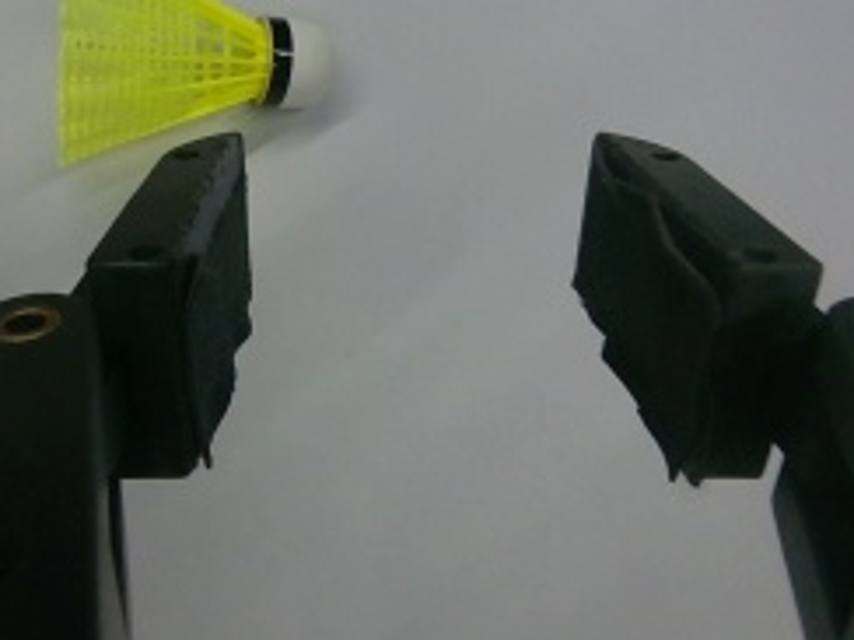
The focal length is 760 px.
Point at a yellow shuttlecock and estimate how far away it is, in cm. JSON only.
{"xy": [183, 50], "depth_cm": 20.0}
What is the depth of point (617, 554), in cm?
21.0
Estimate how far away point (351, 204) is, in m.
0.23
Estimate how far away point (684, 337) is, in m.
0.08
